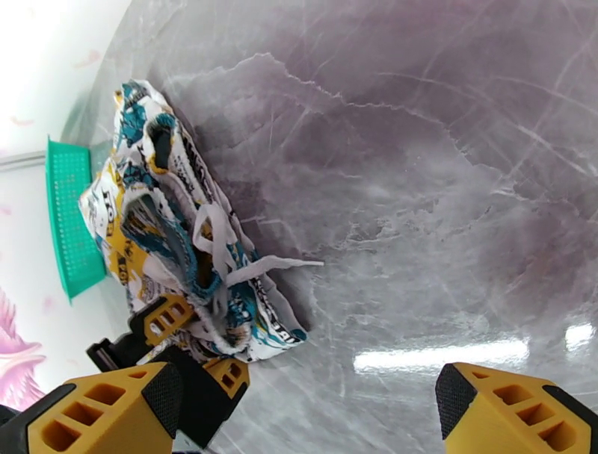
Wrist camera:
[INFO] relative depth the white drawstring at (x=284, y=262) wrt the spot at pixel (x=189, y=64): -4.1 cm
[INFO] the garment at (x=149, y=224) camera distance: 19.9 cm
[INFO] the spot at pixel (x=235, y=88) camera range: 19.3 cm
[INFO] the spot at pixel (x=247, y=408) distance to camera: 26.1 cm
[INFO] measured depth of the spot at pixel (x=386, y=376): 15.6 cm
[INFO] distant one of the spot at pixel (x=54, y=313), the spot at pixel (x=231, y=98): the spot at pixel (x=54, y=313)
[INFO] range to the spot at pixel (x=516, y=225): 10.4 cm
